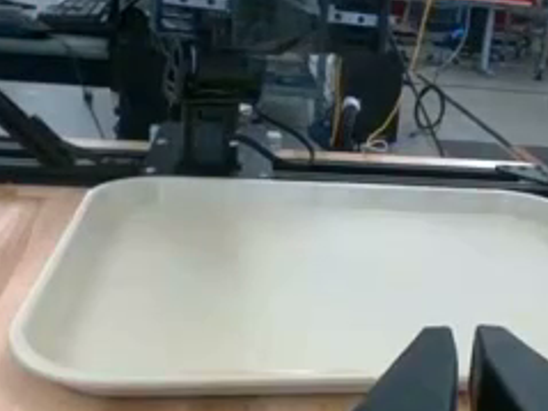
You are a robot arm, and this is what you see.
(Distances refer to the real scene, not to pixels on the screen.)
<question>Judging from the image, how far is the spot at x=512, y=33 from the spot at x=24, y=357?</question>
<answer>approx. 544.5 cm</answer>
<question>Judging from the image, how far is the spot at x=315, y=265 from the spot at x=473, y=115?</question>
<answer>approx. 474.9 cm</answer>
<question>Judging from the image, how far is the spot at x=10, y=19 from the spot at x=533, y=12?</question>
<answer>approx. 461.0 cm</answer>
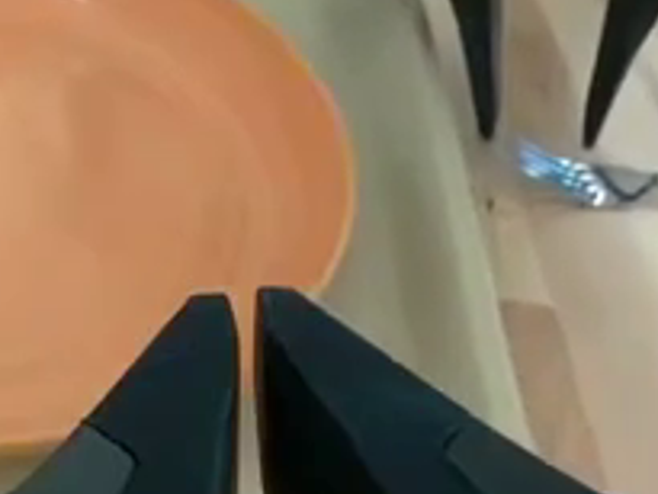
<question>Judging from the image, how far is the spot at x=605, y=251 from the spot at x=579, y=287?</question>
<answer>approx. 2.6 cm</answer>
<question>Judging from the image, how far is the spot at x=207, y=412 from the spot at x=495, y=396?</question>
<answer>approx. 23.4 cm</answer>
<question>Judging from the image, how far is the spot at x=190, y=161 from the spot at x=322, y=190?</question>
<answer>approx. 5.5 cm</answer>
